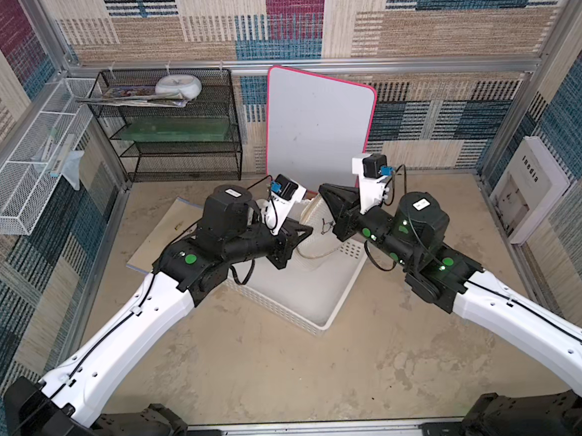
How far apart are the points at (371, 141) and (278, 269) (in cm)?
68.8
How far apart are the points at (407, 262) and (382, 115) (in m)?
0.644
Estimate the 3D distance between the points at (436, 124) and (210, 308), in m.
0.833
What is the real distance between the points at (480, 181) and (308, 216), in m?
0.810
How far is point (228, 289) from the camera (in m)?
0.970
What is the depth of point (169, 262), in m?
0.515
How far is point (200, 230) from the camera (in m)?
0.549
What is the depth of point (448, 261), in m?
0.555
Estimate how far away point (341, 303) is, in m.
0.868
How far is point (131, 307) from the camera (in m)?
0.467
